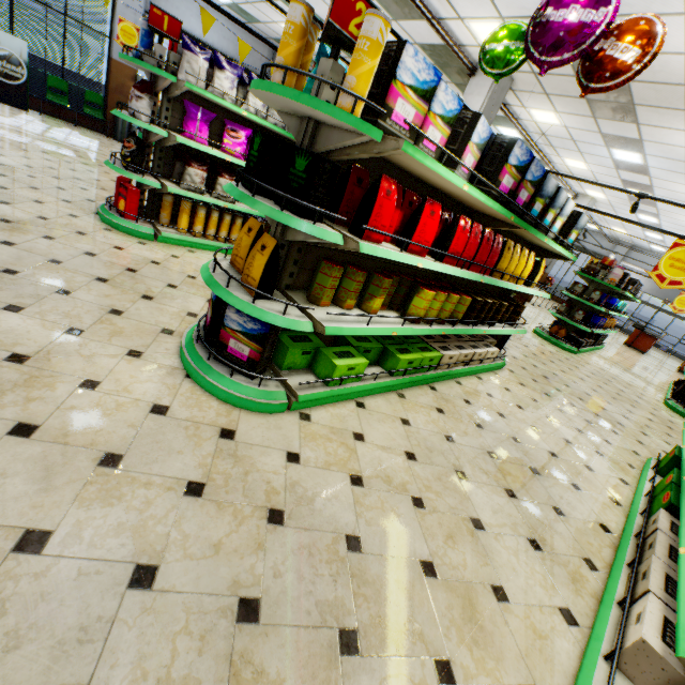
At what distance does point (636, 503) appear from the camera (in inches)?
123

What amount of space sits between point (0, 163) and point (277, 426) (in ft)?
20.3

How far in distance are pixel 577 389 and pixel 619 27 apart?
5307mm

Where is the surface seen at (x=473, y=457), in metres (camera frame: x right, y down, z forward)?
(1.15, 1.01, 3.01)

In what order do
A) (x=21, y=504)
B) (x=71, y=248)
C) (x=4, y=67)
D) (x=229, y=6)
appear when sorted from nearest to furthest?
(x=21, y=504) < (x=71, y=248) < (x=4, y=67) < (x=229, y=6)

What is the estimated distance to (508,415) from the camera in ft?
13.4

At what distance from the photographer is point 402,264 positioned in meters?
3.46

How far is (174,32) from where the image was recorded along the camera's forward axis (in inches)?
159

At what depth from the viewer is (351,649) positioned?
4.65ft

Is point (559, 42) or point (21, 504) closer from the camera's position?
point (21, 504)

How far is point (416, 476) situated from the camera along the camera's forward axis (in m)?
2.51

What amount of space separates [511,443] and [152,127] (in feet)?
17.6

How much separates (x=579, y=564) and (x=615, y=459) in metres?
2.48

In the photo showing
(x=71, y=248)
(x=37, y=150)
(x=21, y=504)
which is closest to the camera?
(x=21, y=504)

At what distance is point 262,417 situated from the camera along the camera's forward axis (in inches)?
95.5

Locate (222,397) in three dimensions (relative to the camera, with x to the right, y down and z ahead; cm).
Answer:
(-85, 39, 241)

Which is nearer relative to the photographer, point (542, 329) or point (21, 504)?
point (21, 504)

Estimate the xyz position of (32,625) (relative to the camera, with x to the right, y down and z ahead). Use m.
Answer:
(-1.03, 0.94, 1.13)

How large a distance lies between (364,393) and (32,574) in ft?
7.77

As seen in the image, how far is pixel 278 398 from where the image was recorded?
251cm

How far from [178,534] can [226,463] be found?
0.46 metres

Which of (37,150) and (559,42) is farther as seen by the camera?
(37,150)

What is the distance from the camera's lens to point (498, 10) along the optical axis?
5.74 metres
